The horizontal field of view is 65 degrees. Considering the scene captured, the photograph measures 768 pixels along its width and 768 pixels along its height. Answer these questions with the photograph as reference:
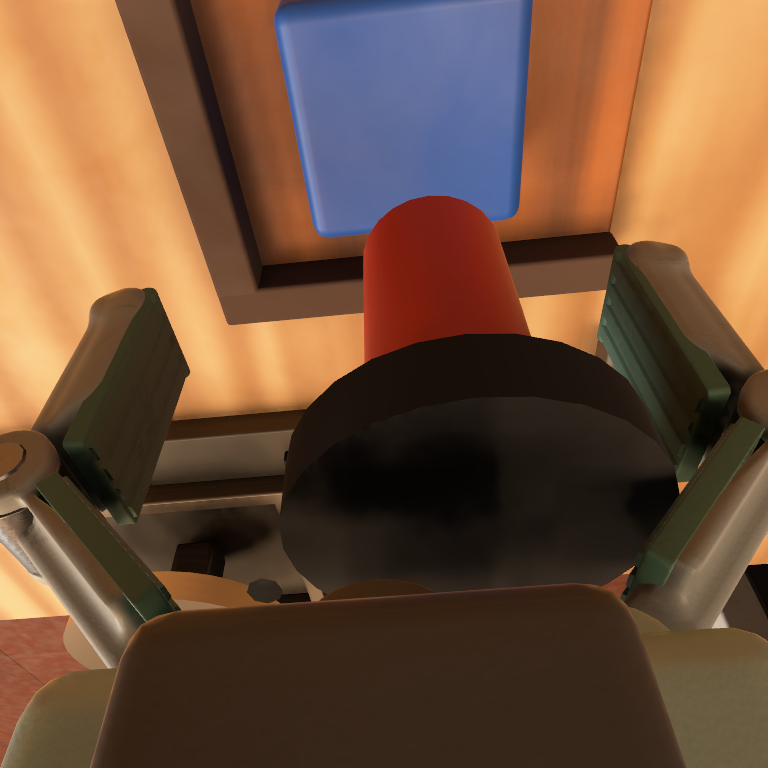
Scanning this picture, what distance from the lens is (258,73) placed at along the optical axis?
237 millimetres

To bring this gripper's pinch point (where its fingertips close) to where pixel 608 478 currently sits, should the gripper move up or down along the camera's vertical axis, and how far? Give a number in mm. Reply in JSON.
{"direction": "down", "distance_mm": 30}

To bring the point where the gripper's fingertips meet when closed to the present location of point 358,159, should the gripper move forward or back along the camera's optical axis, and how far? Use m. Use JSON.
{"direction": "forward", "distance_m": 0.081}

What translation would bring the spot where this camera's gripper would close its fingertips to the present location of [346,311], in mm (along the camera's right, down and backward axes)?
(-19, -18, -156)

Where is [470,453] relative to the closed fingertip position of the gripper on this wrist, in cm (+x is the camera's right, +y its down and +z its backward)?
(1.1, 2.6, 5.6)

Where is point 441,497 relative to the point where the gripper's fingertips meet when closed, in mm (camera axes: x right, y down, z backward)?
(8, 33, 49)

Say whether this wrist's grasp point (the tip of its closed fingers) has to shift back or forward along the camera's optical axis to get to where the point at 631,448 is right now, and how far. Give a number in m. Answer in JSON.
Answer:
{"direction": "back", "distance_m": 0.056}

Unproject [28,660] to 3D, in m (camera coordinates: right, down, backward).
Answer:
(-1.437, 1.118, -2.434)

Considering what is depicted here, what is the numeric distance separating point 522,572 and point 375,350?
0.046 metres

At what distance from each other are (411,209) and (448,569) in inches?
3.07

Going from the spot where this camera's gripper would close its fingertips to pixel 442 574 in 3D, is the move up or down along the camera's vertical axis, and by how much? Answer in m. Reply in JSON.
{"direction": "down", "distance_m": 0.049}

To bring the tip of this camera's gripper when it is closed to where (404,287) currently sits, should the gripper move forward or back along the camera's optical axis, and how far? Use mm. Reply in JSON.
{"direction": "back", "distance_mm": 20}

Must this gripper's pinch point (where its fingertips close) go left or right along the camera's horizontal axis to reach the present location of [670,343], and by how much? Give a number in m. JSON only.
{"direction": "right", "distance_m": 0.049}

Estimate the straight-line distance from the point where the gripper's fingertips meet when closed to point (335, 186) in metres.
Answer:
0.106

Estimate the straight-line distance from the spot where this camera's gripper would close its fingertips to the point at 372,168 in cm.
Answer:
10.4

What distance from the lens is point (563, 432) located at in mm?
77

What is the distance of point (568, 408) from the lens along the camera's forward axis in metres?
0.074

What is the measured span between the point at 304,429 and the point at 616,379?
45mm

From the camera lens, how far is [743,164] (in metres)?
0.282

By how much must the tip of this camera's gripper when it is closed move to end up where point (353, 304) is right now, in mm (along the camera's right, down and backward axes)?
(-15, -21, -153)
